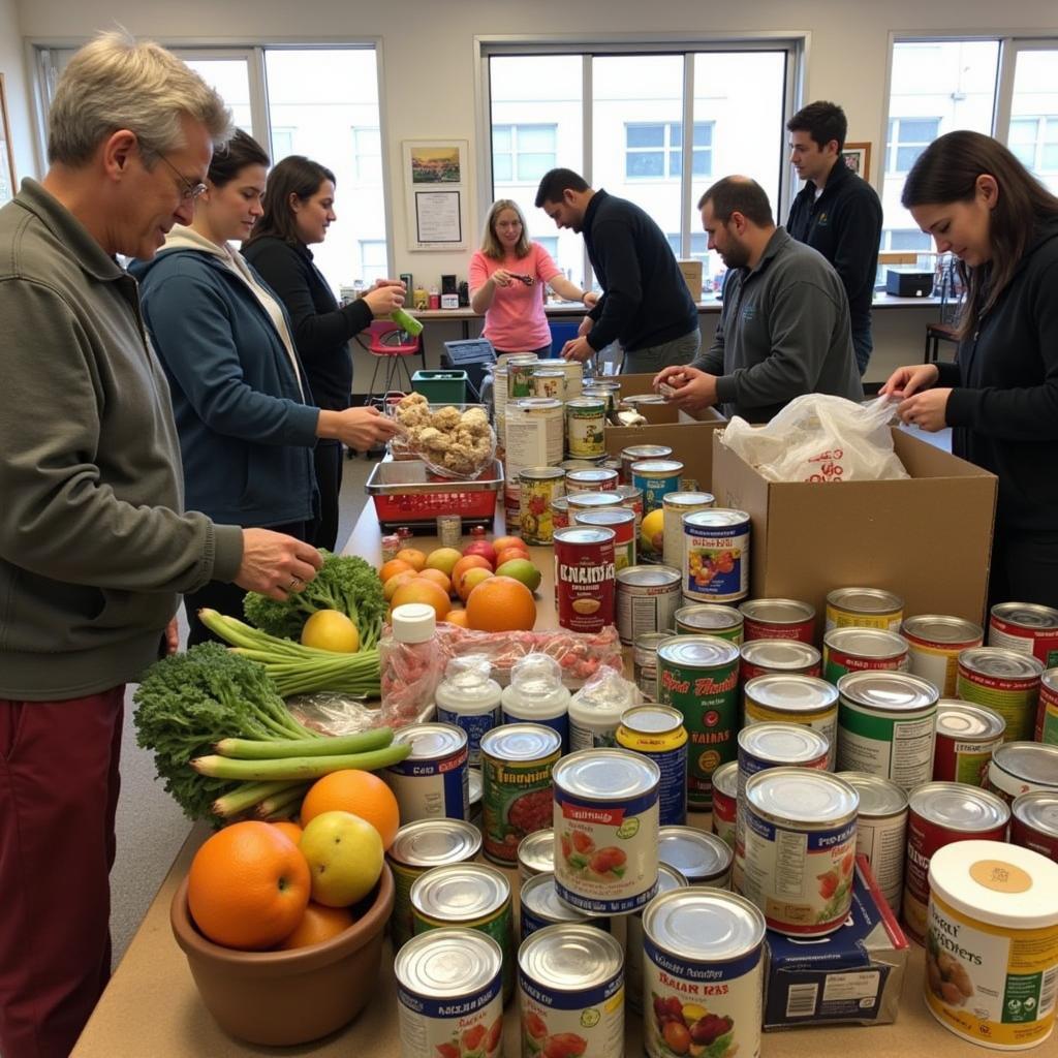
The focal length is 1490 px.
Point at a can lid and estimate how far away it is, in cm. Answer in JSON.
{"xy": [704, 924], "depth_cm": 110.1}
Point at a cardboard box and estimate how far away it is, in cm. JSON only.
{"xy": [869, 530], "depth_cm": 160.3}
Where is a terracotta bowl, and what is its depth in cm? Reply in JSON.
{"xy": [288, 976], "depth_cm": 113.6}
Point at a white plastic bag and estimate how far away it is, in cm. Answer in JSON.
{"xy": [821, 442], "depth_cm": 177.8}
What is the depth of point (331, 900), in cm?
119.3
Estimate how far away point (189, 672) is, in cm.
138.5
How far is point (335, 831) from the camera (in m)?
1.202
